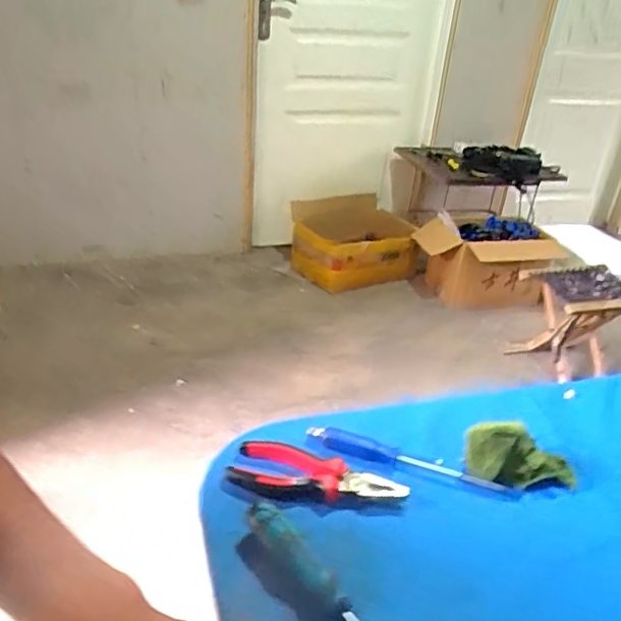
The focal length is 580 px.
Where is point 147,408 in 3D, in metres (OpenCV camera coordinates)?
(-0.448, 0.270, 1.603)

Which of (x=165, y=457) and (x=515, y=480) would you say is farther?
(x=165, y=457)

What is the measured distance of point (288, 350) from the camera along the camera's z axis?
200.5 cm

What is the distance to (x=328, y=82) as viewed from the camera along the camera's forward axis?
246.1 centimetres

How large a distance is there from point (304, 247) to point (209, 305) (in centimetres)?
47.9

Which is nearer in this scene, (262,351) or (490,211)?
(262,351)

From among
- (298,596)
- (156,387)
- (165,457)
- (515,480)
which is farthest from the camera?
(156,387)

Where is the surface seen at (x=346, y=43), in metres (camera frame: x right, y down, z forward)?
(0.145, -1.073, 2.346)

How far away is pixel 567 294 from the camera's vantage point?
6.058ft

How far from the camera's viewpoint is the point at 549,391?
0.71 metres

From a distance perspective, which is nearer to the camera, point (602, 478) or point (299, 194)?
point (602, 478)

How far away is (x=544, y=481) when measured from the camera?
55.7 centimetres

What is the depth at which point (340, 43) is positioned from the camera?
234.8 cm

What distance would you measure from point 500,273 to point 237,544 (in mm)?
1833

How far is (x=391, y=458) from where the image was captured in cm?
57.0

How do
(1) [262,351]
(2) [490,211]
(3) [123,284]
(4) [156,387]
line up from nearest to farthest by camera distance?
(4) [156,387]
(1) [262,351]
(3) [123,284]
(2) [490,211]

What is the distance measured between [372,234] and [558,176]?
78.8 cm

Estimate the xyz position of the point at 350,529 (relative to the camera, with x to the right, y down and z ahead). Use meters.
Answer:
(0.035, 0.189, 0.503)

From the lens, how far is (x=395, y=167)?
8.511ft

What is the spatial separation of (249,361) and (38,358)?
2.071 feet

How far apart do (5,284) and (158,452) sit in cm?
108.0

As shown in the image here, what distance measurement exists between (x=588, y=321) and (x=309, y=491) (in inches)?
59.70

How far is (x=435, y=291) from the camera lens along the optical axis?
246.5 centimetres
